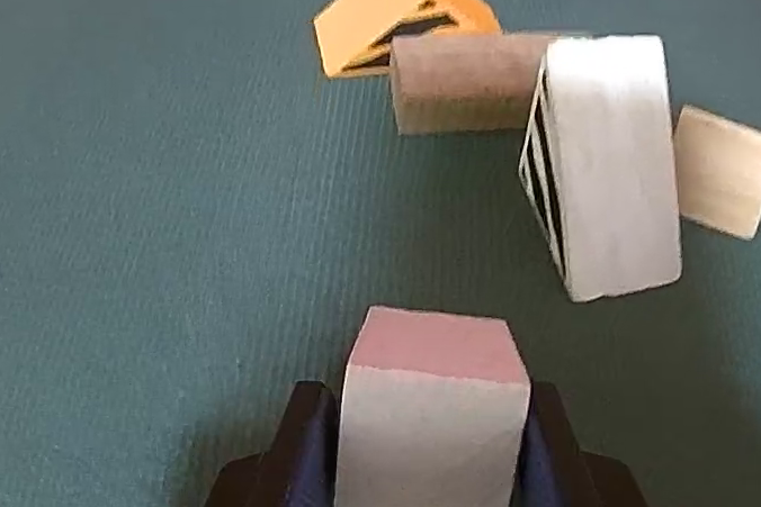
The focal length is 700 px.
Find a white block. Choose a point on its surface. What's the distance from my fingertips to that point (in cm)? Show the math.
Where the fingertips would meet: pixel (429, 399), depth ≈ 13.1 cm
White block: pixel (420, 469), depth ≈ 10.5 cm
Forward = object depth − fingertip depth = 10.5 − 13.1 = -2.6 cm
Right of the fingertips ≈ -0.1 cm
Down from the fingertips ≈ 0.5 cm
Total distance = √(forward² + right² + down²) = √((-2.6)² + (-0.1)² + 0.5²) = 2.6 cm
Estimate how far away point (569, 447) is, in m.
0.097
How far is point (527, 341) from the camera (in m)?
0.146
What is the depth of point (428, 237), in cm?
16.2
